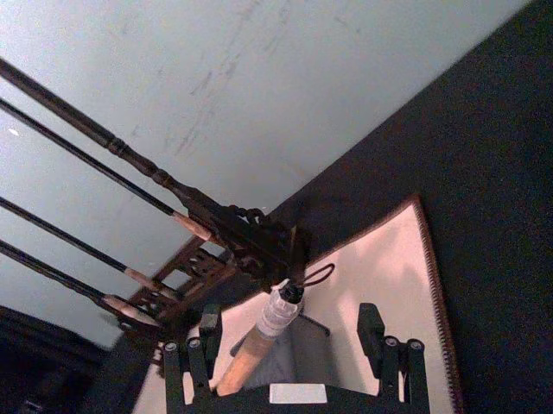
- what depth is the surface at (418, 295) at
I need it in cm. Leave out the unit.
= 21.0
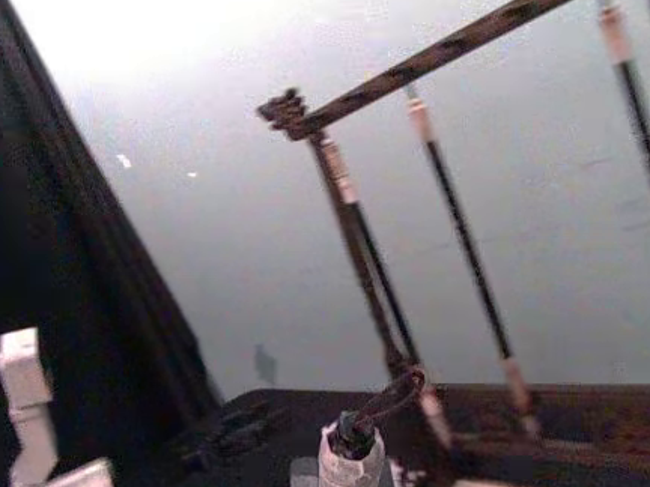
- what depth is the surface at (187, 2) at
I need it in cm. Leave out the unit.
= 76.3
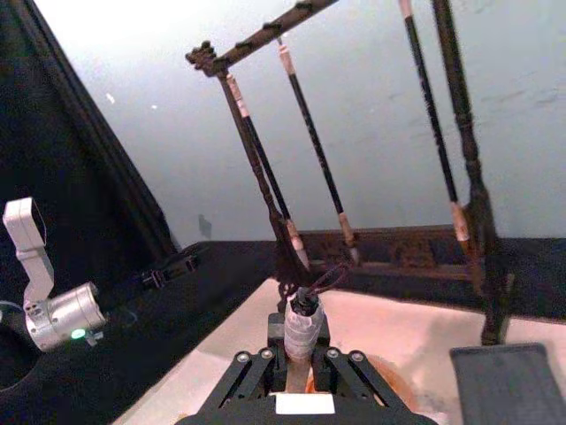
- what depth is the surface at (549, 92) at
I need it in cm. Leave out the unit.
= 36.4
